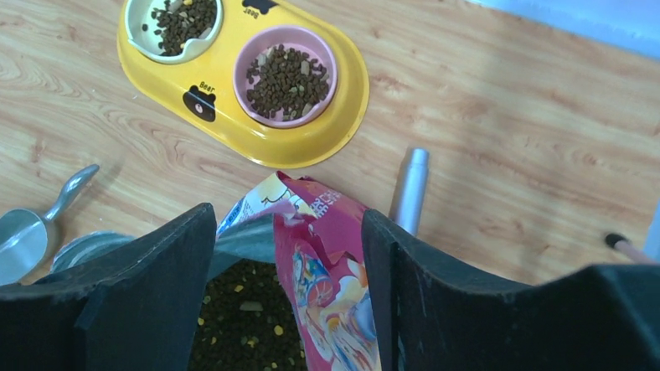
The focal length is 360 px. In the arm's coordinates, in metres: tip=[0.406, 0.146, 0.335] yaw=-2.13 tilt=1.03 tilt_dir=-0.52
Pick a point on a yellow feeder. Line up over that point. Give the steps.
Yellow feeder: pixel (194, 82)
Going straight down, the gripper lands at: (314, 220)
Gap right in the picture ≈ -0.149 m
Gap up in the picture ≈ 0.174 m
Picture right, in the arm's axes = (cos(yaw), sin(yaw)) = (cos(-2.13), sin(-2.13)) = (-0.531, -0.848)
Picture up, in the arm's axes = (-sin(yaw), cos(yaw)) = (0.848, -0.531)
Move = gap right × picture right + gap up × picture up = -0.149 × (-0.531, -0.848) + 0.174 × (0.848, -0.531) = (0.227, 0.034) m
Target = tip + move = (0.406, 0.146) + (0.227, 0.034) = (0.633, 0.180) m
Length of the move = √(0.227² + 0.034²) = 0.230 m
Lined up to begin with (within 0.02 m)? 0.230 ≥ 0.02, so no
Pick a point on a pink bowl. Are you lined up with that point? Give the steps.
Pink bowl: pixel (296, 37)
Going straight down, the gripper lands at: (314, 220)
Gap right in the picture ≈ -0.020 m
Gap up in the picture ≈ 0.229 m
Picture right, in the arm's axes = (cos(yaw), sin(yaw)) = (cos(-2.13), sin(-2.13)) = (-0.531, -0.848)
Picture up, in the arm's axes = (-sin(yaw), cos(yaw)) = (0.848, -0.531)
Move = gap right × picture right + gap up × picture up = -0.020 × (-0.531, -0.848) + 0.229 × (0.848, -0.531) = (0.205, -0.105) m
Target = tip + move = (0.406, 0.146) + (0.205, -0.105) = (0.611, 0.041) m
Length of the move = √(0.205² + (-0.105)²) = 0.230 m
Lined up (within 0.02 m)? 0.230 ≥ 0.02, so no
